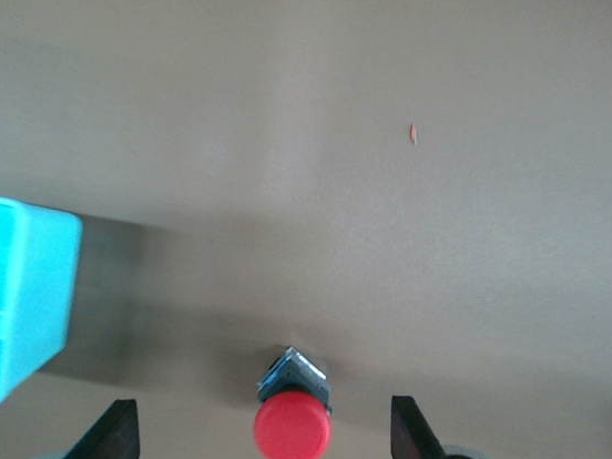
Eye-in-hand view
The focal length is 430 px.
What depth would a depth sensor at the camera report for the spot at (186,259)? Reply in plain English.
Measured from the camera, the spot at (186,259) is 280 mm away.

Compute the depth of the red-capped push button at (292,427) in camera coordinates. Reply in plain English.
The camera is separated from the red-capped push button at (292,427) by 204 mm.

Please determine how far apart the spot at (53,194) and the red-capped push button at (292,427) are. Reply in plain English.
Measured in 3D, the distance from the spot at (53,194) to the red-capped push button at (292,427) is 212 mm.

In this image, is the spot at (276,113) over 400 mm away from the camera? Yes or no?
no

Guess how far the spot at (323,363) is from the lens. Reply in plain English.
Looking through the camera, the spot at (323,363) is about 283 mm away.

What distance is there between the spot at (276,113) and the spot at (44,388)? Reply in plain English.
Going straight from the spot at (276,113) to the spot at (44,388) covers 241 mm.

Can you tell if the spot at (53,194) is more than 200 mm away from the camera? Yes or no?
yes

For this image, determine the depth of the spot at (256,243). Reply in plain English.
The spot at (256,243) has a depth from the camera of 280 mm.

